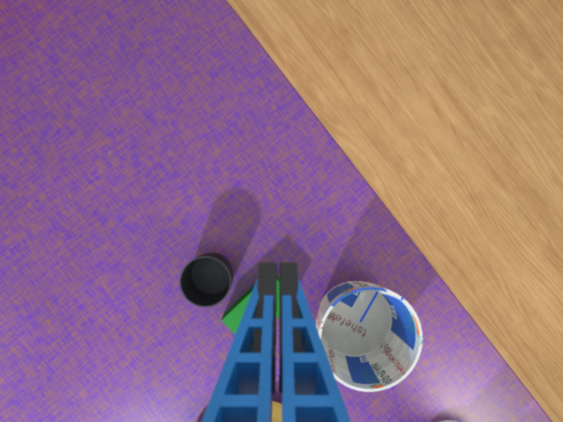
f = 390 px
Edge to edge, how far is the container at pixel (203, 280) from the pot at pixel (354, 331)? 10 cm
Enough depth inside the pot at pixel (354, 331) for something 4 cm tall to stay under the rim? yes
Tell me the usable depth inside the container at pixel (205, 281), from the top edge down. 5 cm
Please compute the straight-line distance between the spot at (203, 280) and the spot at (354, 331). 19 cm
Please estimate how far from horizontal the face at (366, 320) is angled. 0°
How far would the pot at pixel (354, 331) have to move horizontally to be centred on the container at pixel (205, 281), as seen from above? 18 cm
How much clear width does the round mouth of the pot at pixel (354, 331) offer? 10 cm
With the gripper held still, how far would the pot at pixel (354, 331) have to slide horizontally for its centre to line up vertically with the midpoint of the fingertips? 15 cm
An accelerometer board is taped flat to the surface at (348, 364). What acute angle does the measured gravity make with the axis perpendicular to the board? 82°
